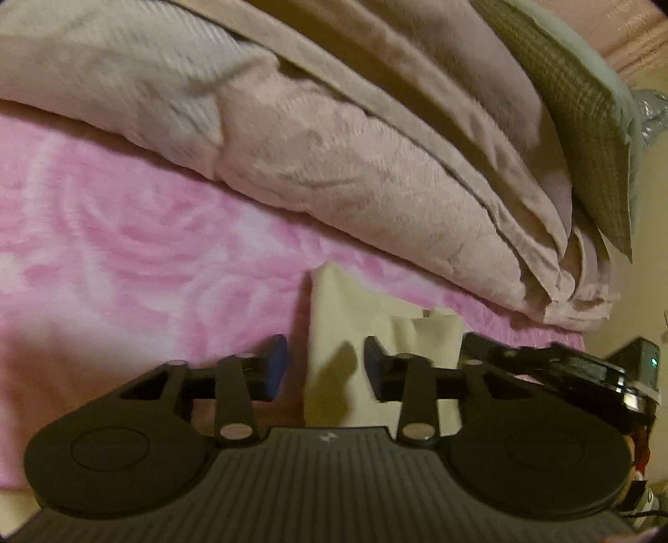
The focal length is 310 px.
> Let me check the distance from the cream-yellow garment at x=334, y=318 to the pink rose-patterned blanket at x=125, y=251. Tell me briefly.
Around 113mm, point to point.
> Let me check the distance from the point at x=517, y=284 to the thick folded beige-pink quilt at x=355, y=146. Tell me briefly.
Around 239mm, point to point.
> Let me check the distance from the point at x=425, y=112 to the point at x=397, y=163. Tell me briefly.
Around 39mm, point to point.
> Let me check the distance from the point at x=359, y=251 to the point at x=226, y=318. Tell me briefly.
Around 110mm, point to point.
